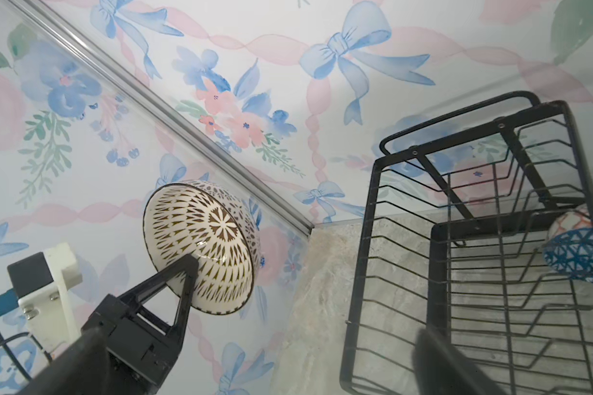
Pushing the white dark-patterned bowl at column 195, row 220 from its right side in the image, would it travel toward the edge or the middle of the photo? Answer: The edge.
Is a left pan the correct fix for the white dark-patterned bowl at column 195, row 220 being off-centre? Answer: Yes.
